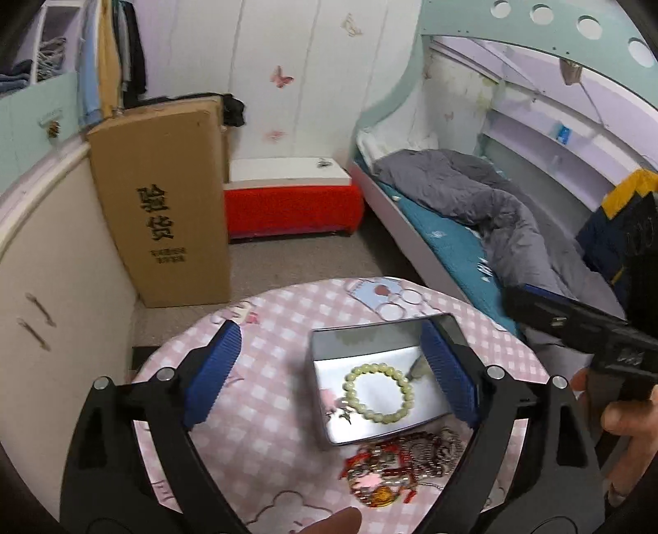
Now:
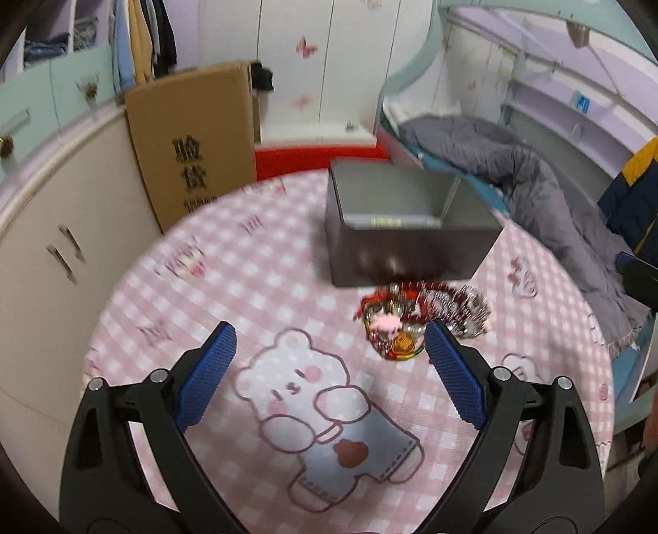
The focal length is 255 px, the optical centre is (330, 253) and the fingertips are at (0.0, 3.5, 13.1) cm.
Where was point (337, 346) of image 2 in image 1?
[326, 501]
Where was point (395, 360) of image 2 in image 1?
[375, 507]
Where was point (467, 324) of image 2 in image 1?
[441, 467]
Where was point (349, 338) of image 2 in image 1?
[336, 494]
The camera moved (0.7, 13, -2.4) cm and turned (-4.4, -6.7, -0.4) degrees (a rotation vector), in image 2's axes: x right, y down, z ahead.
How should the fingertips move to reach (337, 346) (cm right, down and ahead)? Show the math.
Same point in image 1: (326, 501)
Lens distortion: too large to triangulate
Depth by eye ≈ 17.2 cm
Right of the camera ≈ 0.5 cm
Down from the camera ≈ 6.5 cm
Offset = (right, down, depth) − fingertips = (0.5, 6.5, 17.2) − (0.0, 3.5, 13.1) = (0.5, 3.0, 4.1) cm
If I closed now, would that point be between the fingertips? no
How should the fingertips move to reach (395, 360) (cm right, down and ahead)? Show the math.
Same point in image 1: (375, 507)
Lens distortion: too large to triangulate
Depth by eye ≈ 16.6 cm
Right of the camera ≈ 4.6 cm
Down from the camera ≈ 7.6 cm
Offset = (right, down, depth) − fingertips = (4.6, 7.6, 16.6) − (0.0, 3.5, 13.1) = (4.6, 4.1, 3.5) cm
If I closed now, would that point be between the fingertips? no
